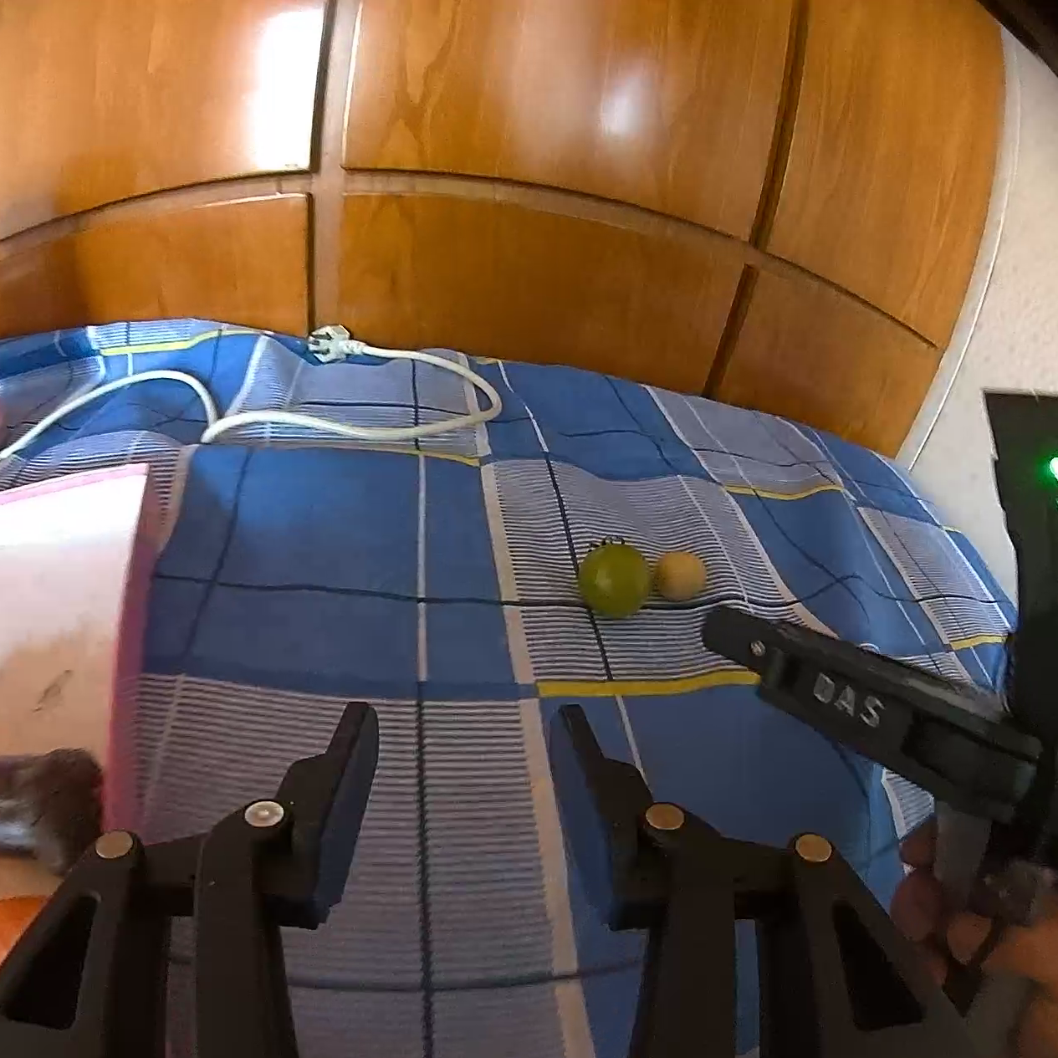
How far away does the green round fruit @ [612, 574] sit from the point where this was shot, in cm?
The depth is 21.8 centimetres.
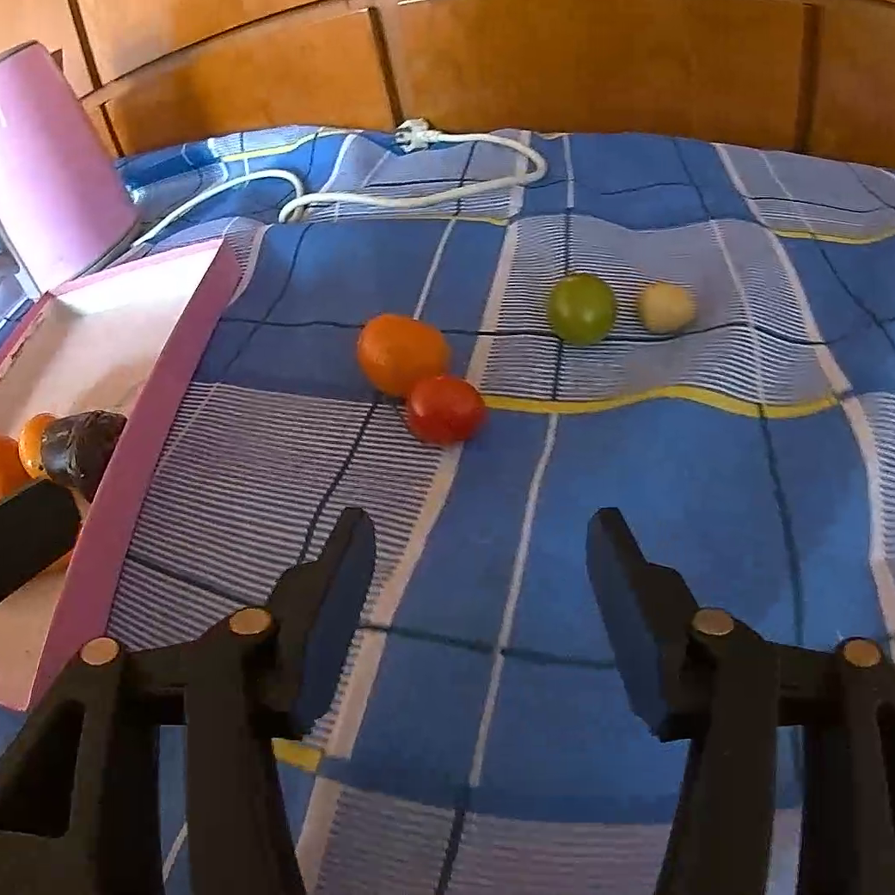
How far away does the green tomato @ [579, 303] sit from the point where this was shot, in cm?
The depth is 23.3 centimetres.
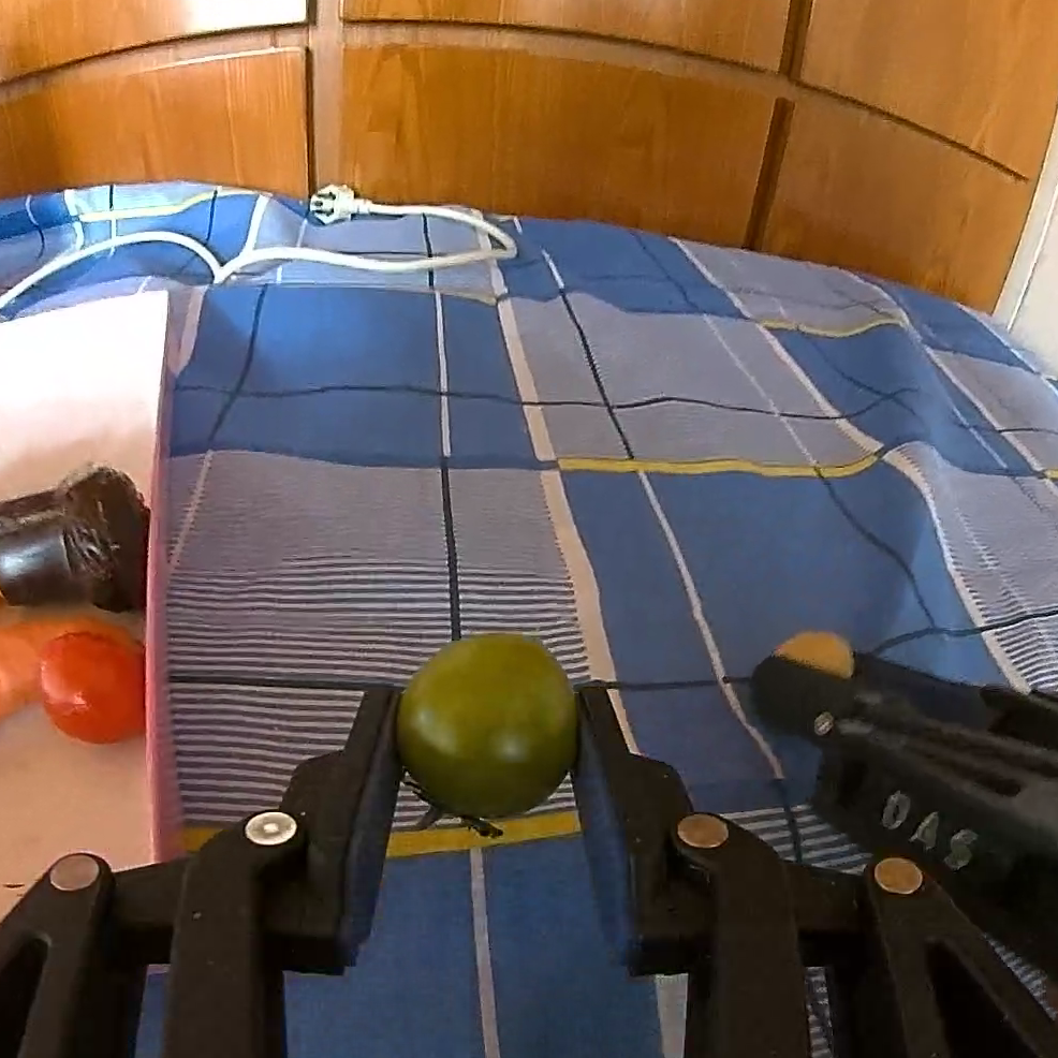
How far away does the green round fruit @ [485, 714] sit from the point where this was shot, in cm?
The depth is 10.2 centimetres.
